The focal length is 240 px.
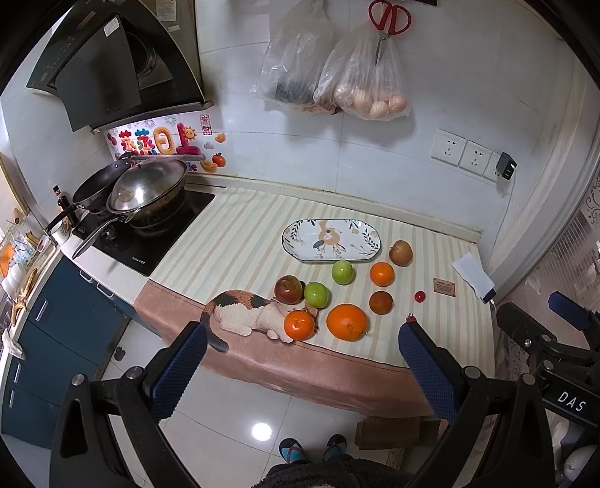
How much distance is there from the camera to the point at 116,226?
71.0 centimetres

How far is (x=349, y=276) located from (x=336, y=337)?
15.0 centimetres

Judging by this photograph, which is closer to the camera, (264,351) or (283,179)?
(264,351)

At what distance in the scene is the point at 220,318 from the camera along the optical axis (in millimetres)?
504

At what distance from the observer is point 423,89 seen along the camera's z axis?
0.429 m

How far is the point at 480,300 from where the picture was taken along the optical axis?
0.518 meters

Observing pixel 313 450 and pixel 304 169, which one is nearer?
pixel 304 169

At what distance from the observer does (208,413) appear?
90.6 cm

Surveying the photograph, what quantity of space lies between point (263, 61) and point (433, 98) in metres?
0.417

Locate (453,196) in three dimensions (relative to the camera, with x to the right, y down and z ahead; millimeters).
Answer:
(479, -152, 609)

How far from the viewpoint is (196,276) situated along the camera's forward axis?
0.584 m

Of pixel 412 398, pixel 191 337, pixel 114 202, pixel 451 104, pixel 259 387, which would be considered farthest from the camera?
pixel 259 387

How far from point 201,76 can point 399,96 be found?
0.589m

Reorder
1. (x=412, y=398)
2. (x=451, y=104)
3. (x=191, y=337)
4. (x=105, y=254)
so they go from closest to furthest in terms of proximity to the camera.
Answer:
1. (x=191, y=337)
2. (x=412, y=398)
3. (x=451, y=104)
4. (x=105, y=254)

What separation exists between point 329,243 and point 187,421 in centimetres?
116.4

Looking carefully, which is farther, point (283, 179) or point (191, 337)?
point (283, 179)

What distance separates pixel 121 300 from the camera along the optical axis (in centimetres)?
53.8

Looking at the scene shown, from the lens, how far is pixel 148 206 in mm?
581

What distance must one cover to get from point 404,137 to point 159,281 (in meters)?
0.787

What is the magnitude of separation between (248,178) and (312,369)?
26.45 inches

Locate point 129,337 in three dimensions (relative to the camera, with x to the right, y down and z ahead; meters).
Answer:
(-1.134, 0.604, 1.155)

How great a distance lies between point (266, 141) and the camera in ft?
2.275

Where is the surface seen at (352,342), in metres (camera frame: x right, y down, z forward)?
(0.114, 0.213, 0.467)
